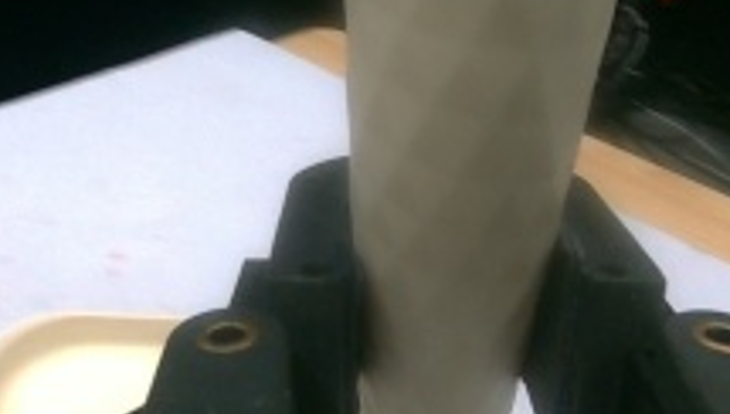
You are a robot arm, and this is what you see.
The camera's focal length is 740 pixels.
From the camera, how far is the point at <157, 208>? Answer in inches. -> 15.9
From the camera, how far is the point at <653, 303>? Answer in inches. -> 3.0
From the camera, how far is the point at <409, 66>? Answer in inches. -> 2.6
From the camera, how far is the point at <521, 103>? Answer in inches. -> 2.6
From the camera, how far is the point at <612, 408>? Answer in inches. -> 3.2
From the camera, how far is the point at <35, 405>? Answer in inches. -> 11.5
